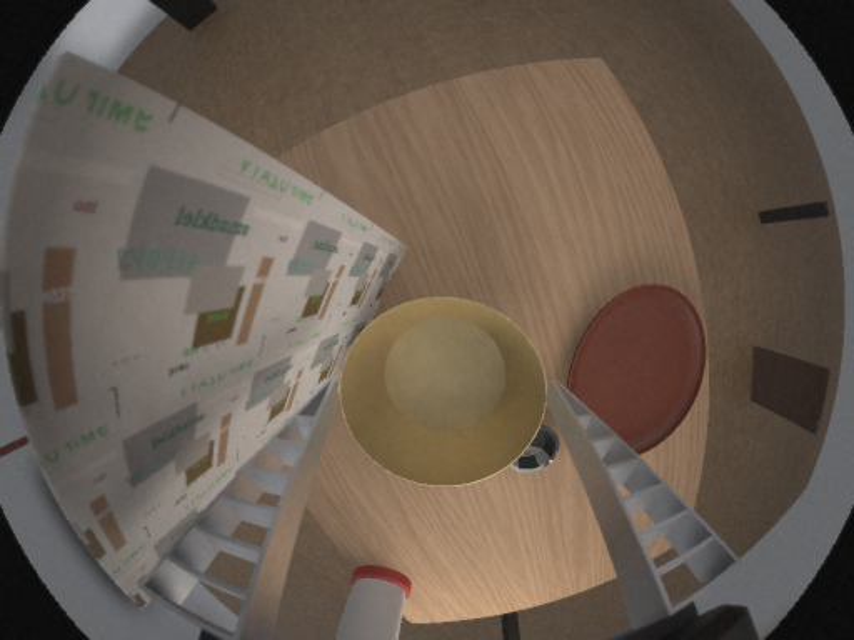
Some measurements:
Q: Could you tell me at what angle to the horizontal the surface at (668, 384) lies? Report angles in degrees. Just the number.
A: 0
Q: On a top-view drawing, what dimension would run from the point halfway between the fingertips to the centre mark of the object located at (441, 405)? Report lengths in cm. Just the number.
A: 3.5
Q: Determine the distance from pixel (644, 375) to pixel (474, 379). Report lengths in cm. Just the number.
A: 17.5
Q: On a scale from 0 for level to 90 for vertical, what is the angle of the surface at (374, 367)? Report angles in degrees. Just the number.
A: 65
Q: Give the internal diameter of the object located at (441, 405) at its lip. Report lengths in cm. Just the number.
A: 14.5
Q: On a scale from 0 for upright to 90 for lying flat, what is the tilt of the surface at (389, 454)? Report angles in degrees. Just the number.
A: 14
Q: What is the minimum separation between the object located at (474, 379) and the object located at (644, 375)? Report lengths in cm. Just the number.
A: 4.2
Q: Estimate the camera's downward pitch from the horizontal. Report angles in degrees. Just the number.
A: 81
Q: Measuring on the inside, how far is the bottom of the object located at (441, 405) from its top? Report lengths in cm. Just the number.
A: 5.7
